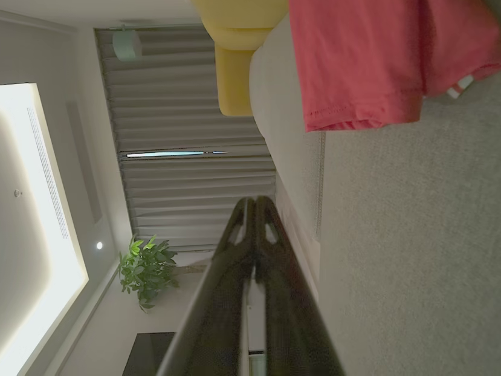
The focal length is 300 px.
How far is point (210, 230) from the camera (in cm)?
425.6
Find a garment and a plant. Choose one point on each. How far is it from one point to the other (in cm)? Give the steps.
Garment: at (397, 30), depth: about 14.4 cm
Plant: at (145, 269), depth: about 337.4 cm
Offset in the image plane: about 166.4 cm
Depth offset = 337.4 - 14.4 = 323.0 cm
Straight-line distance = sqrt(offset in the image plane^2 + depth offset^2) = sqrt(166.4^2 + 323.0^2) = 363.3 cm
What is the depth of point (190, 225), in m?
4.219
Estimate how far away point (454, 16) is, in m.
0.124
